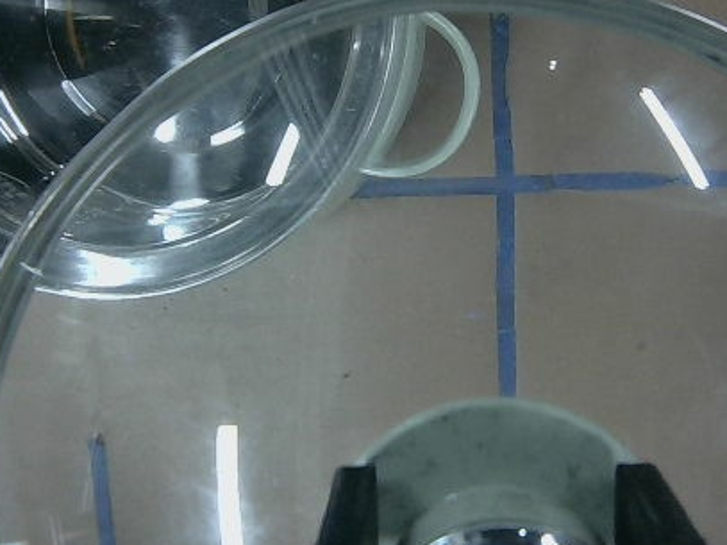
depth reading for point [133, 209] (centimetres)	40.1
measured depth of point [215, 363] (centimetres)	50.2
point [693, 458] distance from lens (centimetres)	47.7
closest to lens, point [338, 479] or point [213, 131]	point [338, 479]
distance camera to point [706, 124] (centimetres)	43.3
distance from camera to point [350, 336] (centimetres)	48.7
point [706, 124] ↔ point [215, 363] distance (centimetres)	31.0
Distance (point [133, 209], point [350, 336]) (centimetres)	14.8
